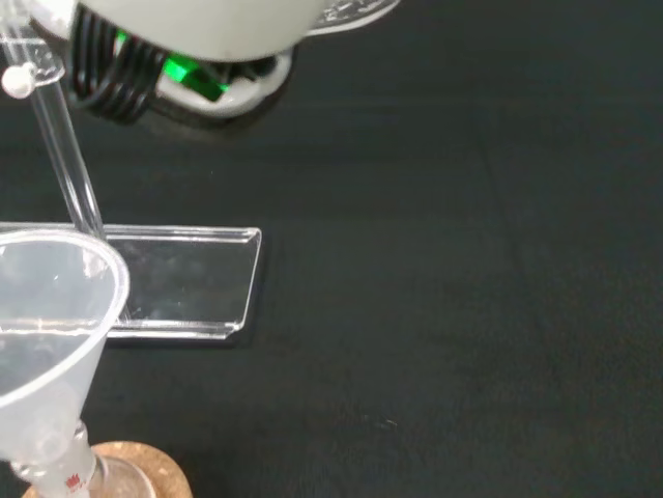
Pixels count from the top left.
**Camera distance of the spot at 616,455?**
32.8 centimetres.

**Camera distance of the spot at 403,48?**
69.7 centimetres.

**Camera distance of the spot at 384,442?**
33.5 centimetres.

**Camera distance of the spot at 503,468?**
32.3 centimetres.

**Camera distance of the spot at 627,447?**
33.1 centimetres.

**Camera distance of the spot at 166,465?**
31.5 centimetres.

